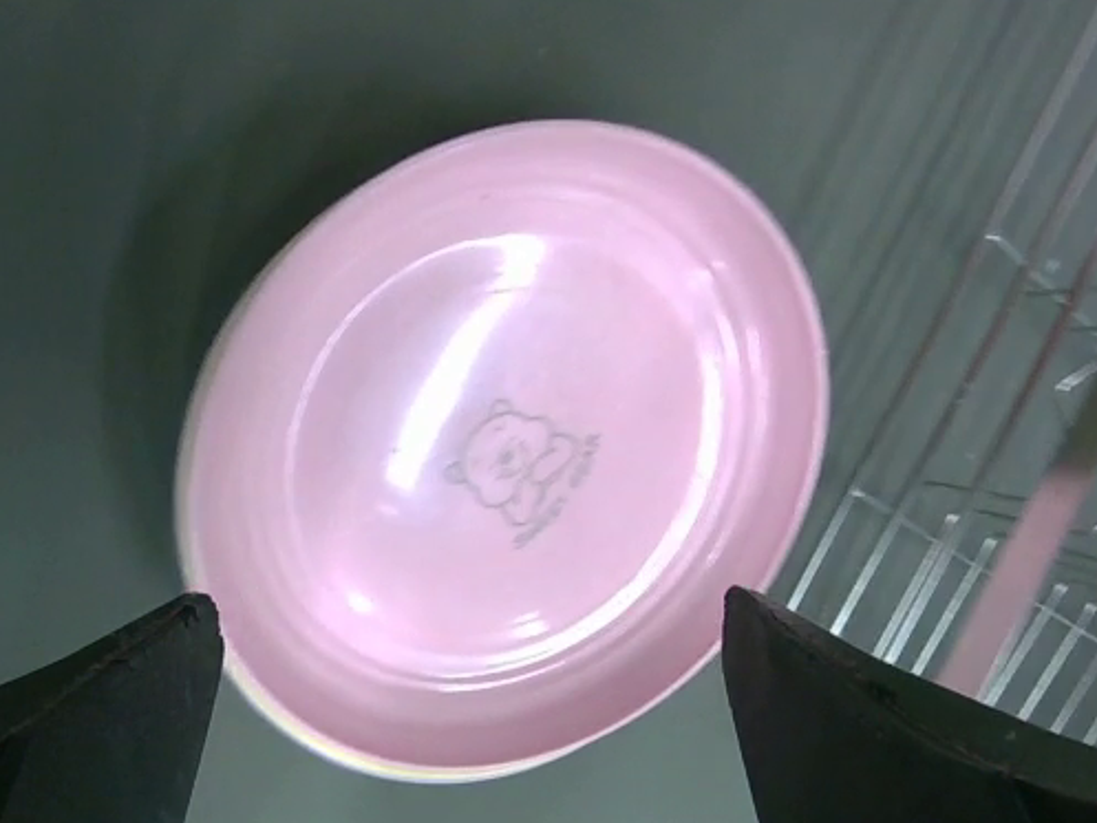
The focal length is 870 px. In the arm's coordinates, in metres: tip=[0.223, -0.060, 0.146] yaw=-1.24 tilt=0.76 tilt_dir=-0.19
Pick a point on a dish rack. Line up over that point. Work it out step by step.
Dish rack: at (1012, 351)
Where the gripper would land: (311, 488)
Gap right in the image ≈ 0.320 m
Gap up in the image ≈ 0.027 m
Image right, in the arm's axes = (cos(yaw), sin(yaw)) = (cos(-1.24), sin(-1.24)) = (0.325, -0.946)
Image up, in the arm's axes = (-sin(yaw), cos(yaw)) = (0.946, 0.325)
Move = gap right × image right + gap up × image up = 0.320 × (0.325, -0.946) + 0.027 × (0.946, 0.325) = (0.130, -0.294) m
Target = tip + move = (0.223, -0.060) + (0.130, -0.294) = (0.353, -0.354) m
Distance to move = √(0.130² + (-0.294)²) = 0.321 m
Lined up before the move (within 0.02 m)? 0.321 ≥ 0.02, so no
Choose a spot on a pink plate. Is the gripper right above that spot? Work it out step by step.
Pink plate: at (506, 418)
Where the gripper would land: (311, 488)
Gap right in the image ≈ 0.063 m
Gap up in the image ≈ 0.015 m
Image right, in the arm's axes = (cos(yaw), sin(yaw)) = (cos(-1.24), sin(-1.24)) = (0.325, -0.946)
Image up, in the arm's axes = (-sin(yaw), cos(yaw)) = (0.946, 0.325)
Move = gap right × image right + gap up × image up = 0.063 × (0.325, -0.946) + 0.015 × (0.946, 0.325) = (0.035, -0.055) m
Target = tip + move = (0.223, -0.060) + (0.035, -0.055) = (0.258, -0.115) m
Distance to move = √(0.035² + (-0.055)²) = 0.065 m
Lined up (within 0.02 m)? 0.065 ≥ 0.02, so no
